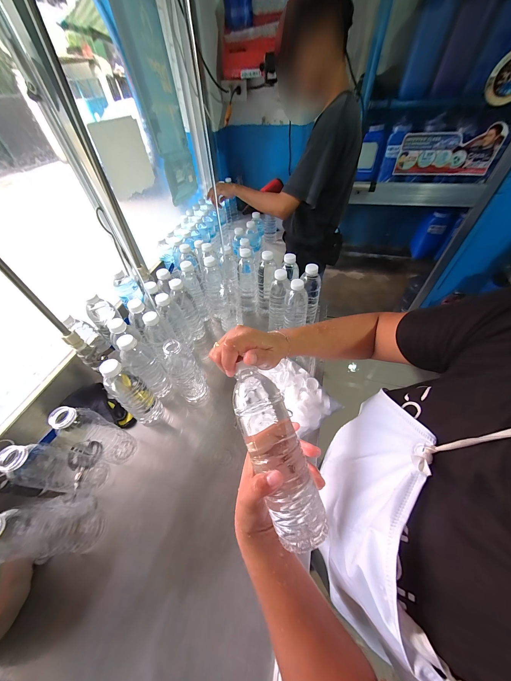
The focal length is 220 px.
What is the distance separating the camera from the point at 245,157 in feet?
3.958

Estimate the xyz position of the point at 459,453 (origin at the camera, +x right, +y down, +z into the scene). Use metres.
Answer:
(0.168, 0.094, 0.180)

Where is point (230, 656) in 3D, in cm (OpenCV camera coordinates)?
(-3.5, 45.2, 31.1)

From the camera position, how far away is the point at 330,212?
0.940 m

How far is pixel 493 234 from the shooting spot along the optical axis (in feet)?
4.053

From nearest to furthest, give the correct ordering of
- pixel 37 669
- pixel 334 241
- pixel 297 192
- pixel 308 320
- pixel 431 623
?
pixel 431 623 < pixel 37 669 < pixel 308 320 < pixel 297 192 < pixel 334 241

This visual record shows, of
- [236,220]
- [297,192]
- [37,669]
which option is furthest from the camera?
[236,220]

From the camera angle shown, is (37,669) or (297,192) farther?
(297,192)

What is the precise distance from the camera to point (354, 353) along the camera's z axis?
1.313 ft

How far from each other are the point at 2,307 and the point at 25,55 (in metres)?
0.490

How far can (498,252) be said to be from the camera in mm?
1298

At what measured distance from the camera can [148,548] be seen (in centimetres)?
39.8

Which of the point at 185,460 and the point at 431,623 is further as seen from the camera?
the point at 185,460

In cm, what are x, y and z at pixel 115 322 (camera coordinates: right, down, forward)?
(-28.8, -3.4, 46.8)

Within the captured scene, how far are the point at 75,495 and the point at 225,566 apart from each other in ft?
1.043

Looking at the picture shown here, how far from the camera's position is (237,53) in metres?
0.914

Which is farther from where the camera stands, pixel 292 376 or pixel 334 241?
pixel 334 241

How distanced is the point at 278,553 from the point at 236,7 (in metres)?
1.698

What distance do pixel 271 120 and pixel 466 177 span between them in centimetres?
99.0

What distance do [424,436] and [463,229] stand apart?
1581mm

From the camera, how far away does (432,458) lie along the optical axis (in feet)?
0.645

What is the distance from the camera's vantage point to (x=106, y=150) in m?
0.642

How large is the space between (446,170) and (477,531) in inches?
60.10
